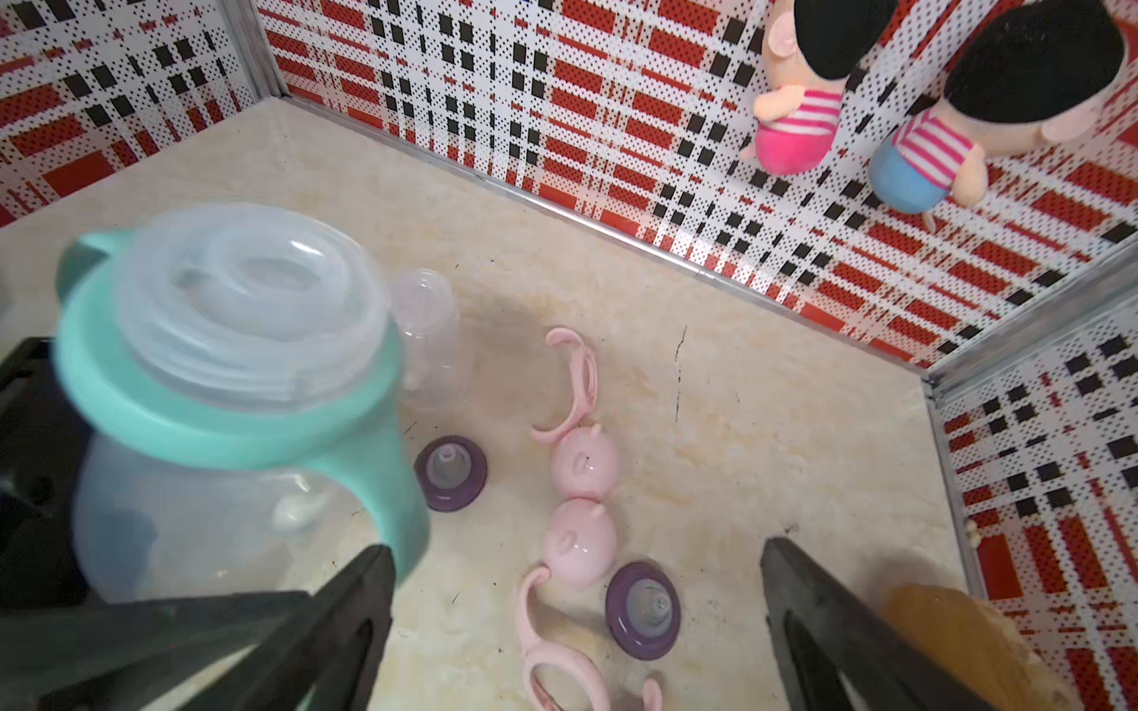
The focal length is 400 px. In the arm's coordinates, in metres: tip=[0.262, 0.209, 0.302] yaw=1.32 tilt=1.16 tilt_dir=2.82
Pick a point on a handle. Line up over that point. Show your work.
Handle: pixel (395, 493)
Where the gripper would land: (511, 662)
Gap right in the picture ≈ -0.048 m
Gap up in the picture ≈ 0.020 m
Picture right, in the arm's axes = (cos(yaw), sin(yaw)) = (cos(1.32), sin(1.32)) = (0.248, 0.969)
Picture up, in the arm's axes = (-sin(yaw), cos(yaw)) = (-0.969, 0.248)
Move = gap right × picture right + gap up × picture up = -0.048 × (0.248, 0.969) + 0.020 × (-0.969, 0.248) = (-0.031, -0.042) m
New position = tip + move = (0.262, 0.209) + (-0.031, -0.042) = (0.231, 0.167) m
Distance to move = √((-0.031)² + (-0.042)²) = 0.052 m
Already lined up (within 0.02 m)? 0.052 ≥ 0.02, so no
